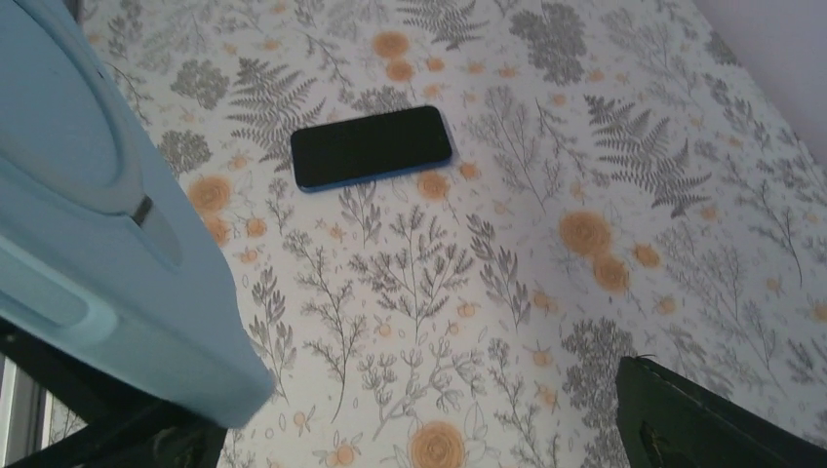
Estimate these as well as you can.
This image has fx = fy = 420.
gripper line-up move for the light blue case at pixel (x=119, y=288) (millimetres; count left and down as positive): [49, -36]
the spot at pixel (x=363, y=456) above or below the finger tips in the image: below
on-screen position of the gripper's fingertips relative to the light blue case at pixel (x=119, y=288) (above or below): below
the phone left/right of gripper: left
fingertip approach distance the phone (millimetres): 323
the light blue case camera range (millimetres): 66
